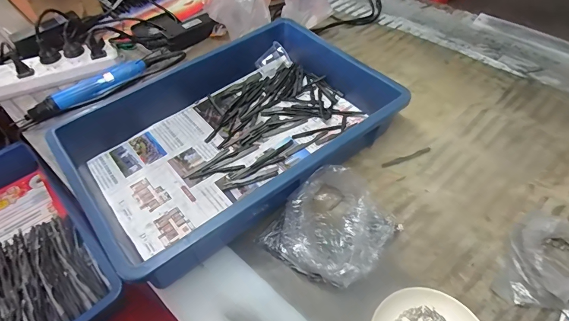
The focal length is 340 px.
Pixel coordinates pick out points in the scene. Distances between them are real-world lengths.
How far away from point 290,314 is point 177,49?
556 mm

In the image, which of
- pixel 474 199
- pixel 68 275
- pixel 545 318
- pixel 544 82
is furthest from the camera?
pixel 544 82

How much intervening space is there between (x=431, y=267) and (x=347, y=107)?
28.2 cm

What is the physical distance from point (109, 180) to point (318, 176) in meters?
0.301

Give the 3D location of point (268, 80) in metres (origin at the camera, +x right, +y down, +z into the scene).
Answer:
(-0.029, -0.144, 0.618)

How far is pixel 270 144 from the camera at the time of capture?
0.523 metres

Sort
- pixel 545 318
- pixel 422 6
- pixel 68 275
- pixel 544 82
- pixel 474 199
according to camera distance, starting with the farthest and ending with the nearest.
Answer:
pixel 422 6
pixel 544 82
pixel 68 275
pixel 474 199
pixel 545 318

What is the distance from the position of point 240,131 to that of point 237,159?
58mm

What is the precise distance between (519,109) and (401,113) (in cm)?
19.4

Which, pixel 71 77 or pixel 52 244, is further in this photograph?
pixel 71 77

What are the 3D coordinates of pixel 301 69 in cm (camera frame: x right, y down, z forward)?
(3.0, -16.4, 62.0)

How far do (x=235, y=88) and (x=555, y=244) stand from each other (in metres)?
0.518

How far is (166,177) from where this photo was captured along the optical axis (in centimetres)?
49.0

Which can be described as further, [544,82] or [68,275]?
[544,82]

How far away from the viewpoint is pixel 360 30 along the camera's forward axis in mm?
720

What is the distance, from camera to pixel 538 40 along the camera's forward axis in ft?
2.209

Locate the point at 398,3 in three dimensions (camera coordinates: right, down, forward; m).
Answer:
(0.258, -0.355, 0.776)

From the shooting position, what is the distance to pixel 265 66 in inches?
24.87

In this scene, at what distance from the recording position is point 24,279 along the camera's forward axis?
0.521 meters

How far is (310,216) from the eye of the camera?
17.50 inches

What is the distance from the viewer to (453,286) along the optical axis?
39.5 centimetres

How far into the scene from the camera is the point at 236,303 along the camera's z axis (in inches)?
14.92

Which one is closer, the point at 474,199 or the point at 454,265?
the point at 454,265
